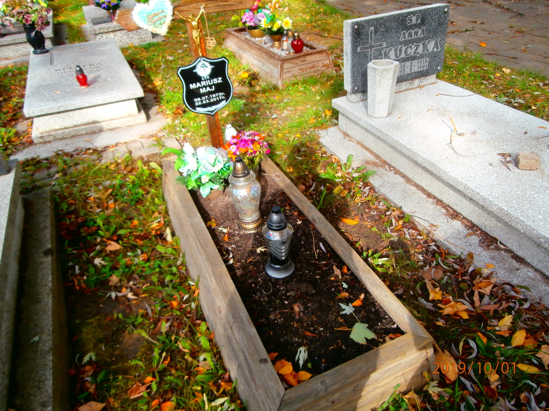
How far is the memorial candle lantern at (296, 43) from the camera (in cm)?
442.8
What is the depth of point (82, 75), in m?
3.929
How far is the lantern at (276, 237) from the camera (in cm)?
167.0
